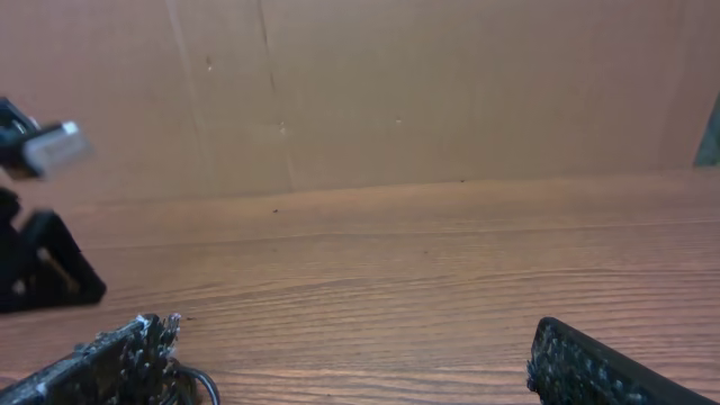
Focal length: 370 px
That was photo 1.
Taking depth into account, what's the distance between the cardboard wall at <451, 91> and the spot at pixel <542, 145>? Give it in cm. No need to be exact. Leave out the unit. 18
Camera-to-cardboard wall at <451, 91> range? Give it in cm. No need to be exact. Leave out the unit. 57
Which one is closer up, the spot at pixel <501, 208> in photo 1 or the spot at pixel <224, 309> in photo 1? spot at pixel <224, 309> in photo 1
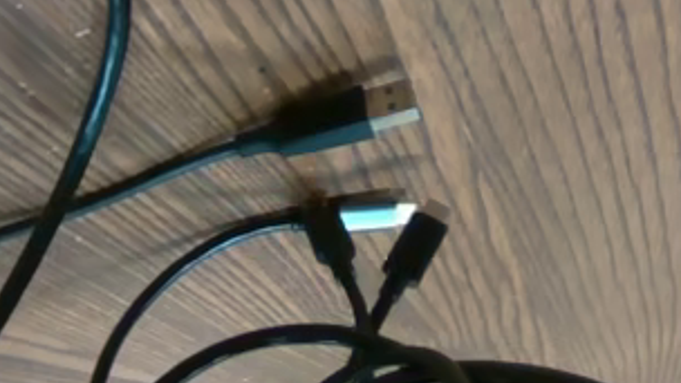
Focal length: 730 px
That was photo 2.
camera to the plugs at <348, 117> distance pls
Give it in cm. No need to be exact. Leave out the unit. 20
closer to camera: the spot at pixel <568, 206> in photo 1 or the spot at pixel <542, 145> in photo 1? spot at pixel <568, 206> in photo 1
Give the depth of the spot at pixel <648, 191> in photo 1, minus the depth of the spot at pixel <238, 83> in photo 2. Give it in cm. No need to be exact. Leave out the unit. 34
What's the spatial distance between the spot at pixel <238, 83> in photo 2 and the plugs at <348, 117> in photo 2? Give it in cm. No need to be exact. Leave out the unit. 3
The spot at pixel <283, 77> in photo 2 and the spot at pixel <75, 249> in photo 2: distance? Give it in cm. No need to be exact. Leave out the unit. 9
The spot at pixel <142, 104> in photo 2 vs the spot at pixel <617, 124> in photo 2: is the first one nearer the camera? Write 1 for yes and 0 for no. 1
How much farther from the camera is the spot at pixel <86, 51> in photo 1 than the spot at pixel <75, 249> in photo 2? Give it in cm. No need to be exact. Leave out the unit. 36
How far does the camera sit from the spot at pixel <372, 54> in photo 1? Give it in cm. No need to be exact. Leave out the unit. 55
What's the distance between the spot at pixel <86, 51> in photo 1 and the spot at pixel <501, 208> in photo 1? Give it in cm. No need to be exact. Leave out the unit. 69
